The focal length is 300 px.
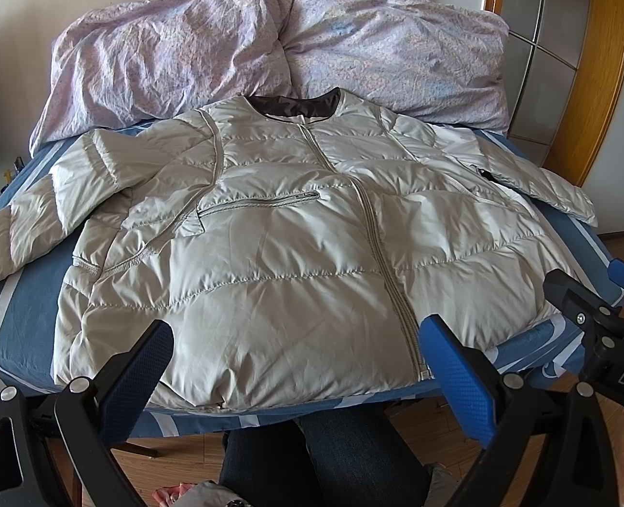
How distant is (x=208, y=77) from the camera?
47.6 cm

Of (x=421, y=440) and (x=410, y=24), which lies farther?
(x=421, y=440)

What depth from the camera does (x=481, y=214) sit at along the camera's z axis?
12.71 inches

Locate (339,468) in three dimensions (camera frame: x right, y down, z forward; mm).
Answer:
(40, 290, 324)

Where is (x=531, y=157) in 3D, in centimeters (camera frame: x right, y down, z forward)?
(127.0, -51.8, 130.2)

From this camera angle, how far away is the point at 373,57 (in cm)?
51.6

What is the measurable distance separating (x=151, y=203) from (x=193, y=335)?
0.184m

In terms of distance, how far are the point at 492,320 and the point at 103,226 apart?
1.300 feet

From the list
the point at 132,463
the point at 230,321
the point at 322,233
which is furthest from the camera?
the point at 132,463

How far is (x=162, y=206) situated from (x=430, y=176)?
0.322 metres

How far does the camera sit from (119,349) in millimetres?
175

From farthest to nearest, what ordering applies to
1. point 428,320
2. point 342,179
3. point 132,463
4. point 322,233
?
point 132,463 → point 342,179 → point 322,233 → point 428,320

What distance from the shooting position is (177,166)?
345 mm

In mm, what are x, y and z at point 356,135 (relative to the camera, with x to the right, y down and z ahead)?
(76, -196, 469)

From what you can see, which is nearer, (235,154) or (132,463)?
(235,154)

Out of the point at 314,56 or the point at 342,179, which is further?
the point at 314,56

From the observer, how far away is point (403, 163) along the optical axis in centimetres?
36.9

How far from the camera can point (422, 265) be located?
0.271 m

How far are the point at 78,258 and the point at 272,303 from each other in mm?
213

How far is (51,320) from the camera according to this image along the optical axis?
21.5 cm

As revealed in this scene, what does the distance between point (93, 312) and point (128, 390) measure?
0.570 ft

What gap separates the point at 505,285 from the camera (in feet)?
0.756

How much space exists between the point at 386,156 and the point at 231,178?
9.34 inches
